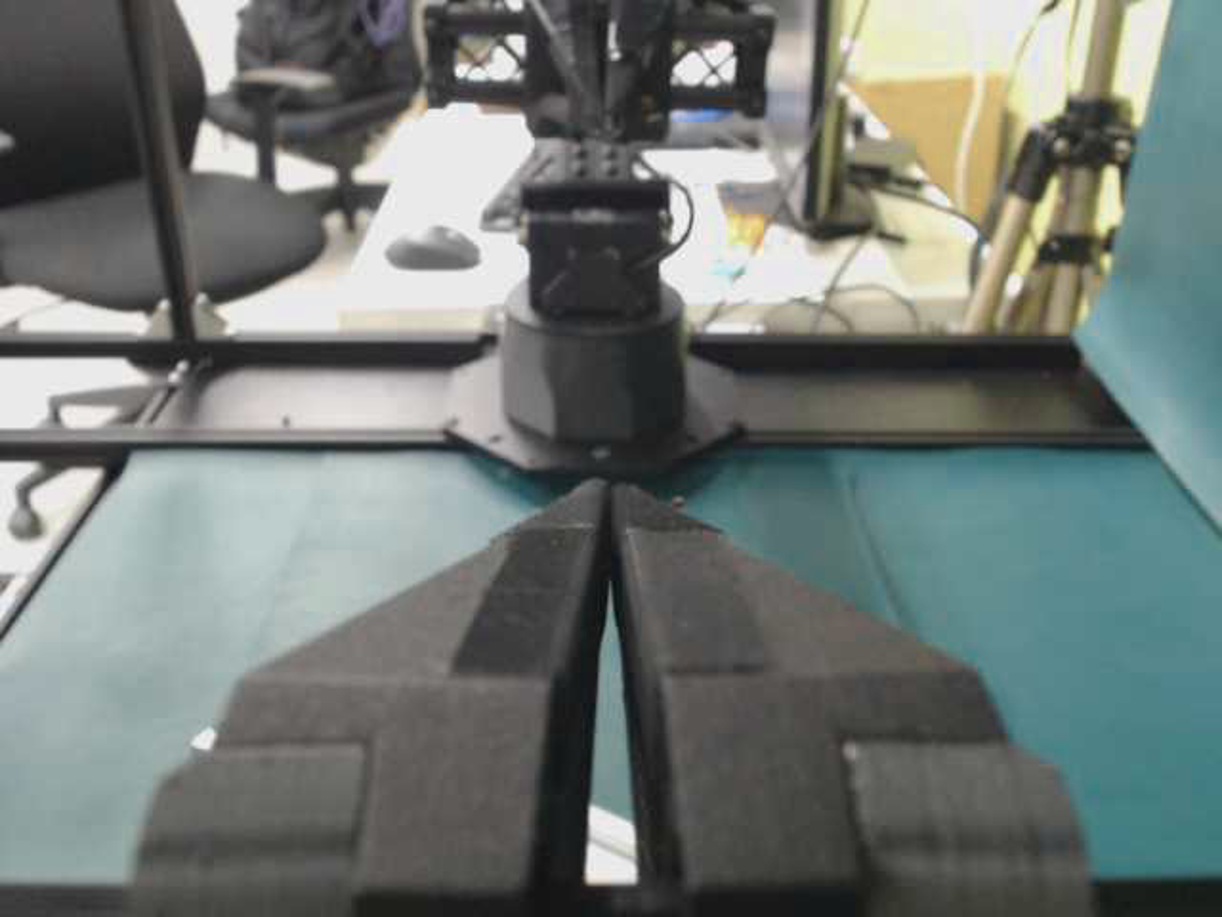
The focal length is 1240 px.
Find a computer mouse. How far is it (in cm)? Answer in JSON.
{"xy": [440, 247], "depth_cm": 140.6}
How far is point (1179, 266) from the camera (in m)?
0.815
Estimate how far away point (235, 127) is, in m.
2.651
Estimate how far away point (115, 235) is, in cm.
189.5
